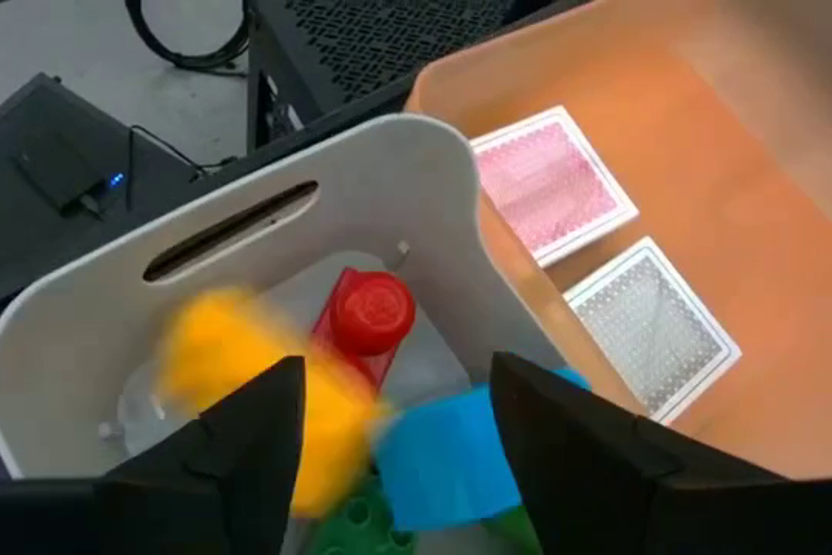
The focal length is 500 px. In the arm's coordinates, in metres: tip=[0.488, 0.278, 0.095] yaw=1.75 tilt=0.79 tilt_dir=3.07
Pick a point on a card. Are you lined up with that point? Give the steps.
Card: pixel (664, 341)
Going straight down, the gripper lands at: (344, 407)
Offset right in the picture: about 0.142 m
Offset up in the picture: about 0.033 m
Picture right, in the arm's axes = (cos(yaw), sin(yaw)) = (cos(1.75), sin(1.75)) = (-0.178, 0.984)
Picture up, in the arm's axes = (-sin(yaw), cos(yaw)) = (-0.984, -0.178)
Move = offset right * picture right + offset up * picture up = 0.142 * (-0.178, 0.984) + 0.033 * (-0.984, -0.178) = (-0.058, 0.134) m
New position = tip + move = (0.488, 0.278) + (-0.058, 0.134) = (0.430, 0.412) m
Length of the move = sqrt((-0.058)^2 + 0.134^2) = 0.146 m
Lined up (within 0.02 m)? 0.146 >= 0.02, so no
